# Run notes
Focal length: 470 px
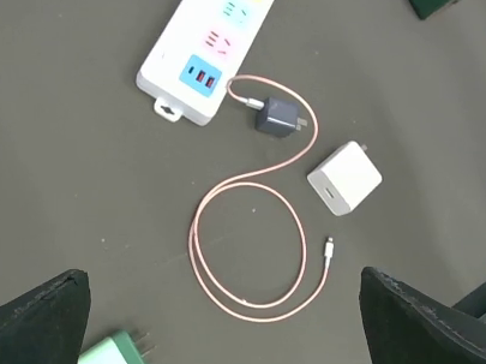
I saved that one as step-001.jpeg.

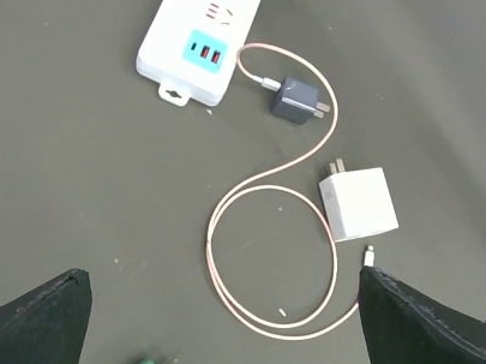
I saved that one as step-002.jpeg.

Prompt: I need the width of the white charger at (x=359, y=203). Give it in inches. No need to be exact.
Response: That'd be about 2 inches.

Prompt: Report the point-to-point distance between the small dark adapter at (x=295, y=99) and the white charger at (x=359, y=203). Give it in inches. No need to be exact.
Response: Roughly 4 inches in a straight line.

